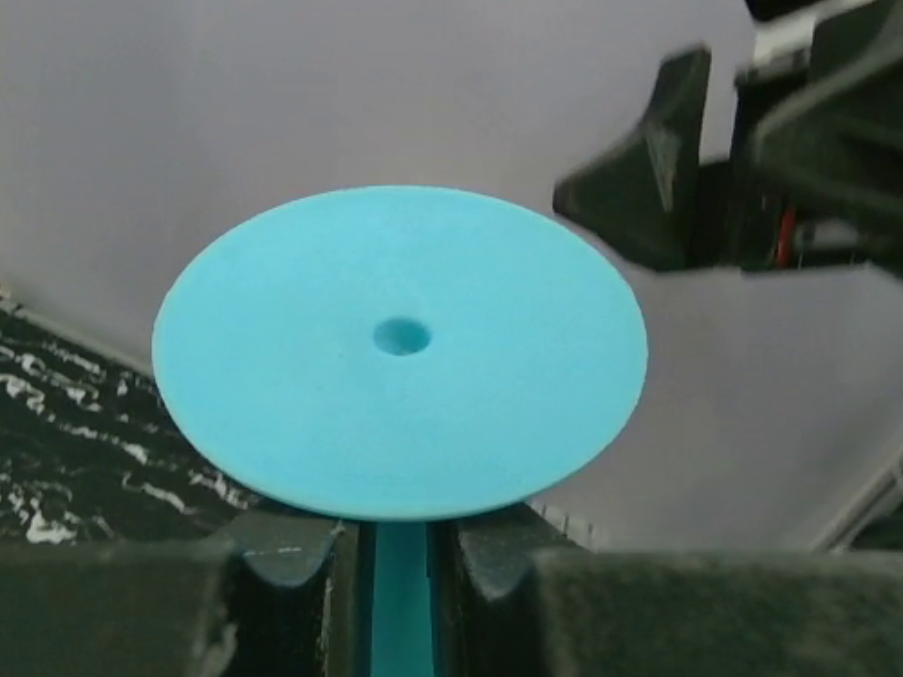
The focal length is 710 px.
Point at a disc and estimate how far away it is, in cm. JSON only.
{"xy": [381, 354], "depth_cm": 10.8}
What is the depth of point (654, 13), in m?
0.544
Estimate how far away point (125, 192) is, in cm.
79.1
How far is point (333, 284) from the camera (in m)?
0.116
